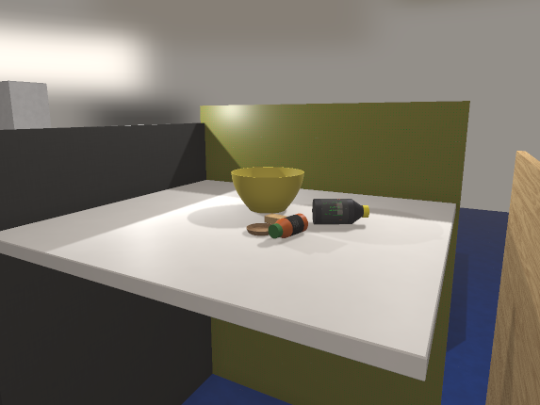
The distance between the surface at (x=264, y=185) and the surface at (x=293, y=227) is 18.7 centimeters.
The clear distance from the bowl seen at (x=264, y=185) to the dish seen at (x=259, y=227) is 10.2 centimeters.
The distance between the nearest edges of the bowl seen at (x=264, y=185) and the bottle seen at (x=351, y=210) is 7.6 centimeters.
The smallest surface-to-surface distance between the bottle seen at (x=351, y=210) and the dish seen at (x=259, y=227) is 9.7 centimeters.
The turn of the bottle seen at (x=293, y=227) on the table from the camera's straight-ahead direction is 42 deg.
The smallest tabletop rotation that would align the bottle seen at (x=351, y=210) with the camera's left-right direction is 1 deg.
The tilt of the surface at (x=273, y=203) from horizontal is 57 deg.
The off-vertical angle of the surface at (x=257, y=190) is 19 deg.
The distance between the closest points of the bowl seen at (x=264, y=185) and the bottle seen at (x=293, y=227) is 12.0 centimeters.
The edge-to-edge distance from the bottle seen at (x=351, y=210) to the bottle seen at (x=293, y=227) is 4.7 centimeters.
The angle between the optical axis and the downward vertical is 77 deg.
